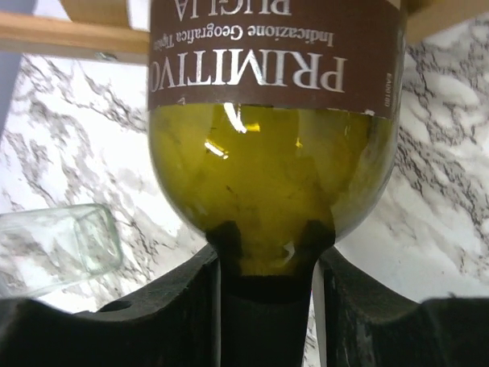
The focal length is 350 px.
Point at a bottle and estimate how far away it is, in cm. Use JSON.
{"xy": [275, 72], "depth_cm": 8.7}
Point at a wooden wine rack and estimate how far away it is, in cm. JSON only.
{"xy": [97, 36], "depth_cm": 12.6}
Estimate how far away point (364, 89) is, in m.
0.09
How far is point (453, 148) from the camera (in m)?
0.16
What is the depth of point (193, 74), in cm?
9.2
